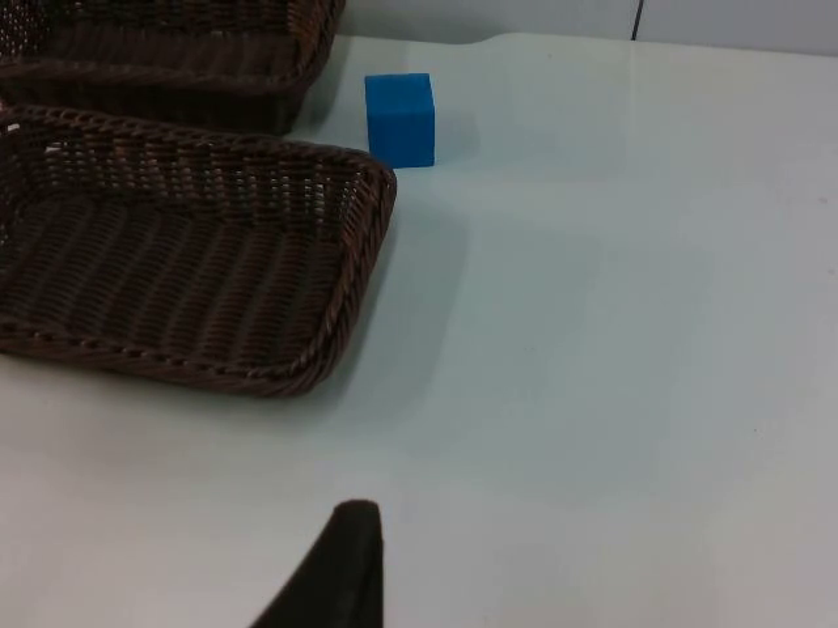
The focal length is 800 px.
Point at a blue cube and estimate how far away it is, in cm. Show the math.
Location: (400, 98)
Edges: (398, 75), (403, 167)
Size in the image = √((403 - 398)² + (167 - 75)²) = 92 px
True size ≈ 6.6 cm
Distance = focal length × true size / size in the image = 800 × 6.6 / 92 = 57.4 cm
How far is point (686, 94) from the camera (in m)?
0.67
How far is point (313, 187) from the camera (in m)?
0.52
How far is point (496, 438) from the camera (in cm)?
44.9
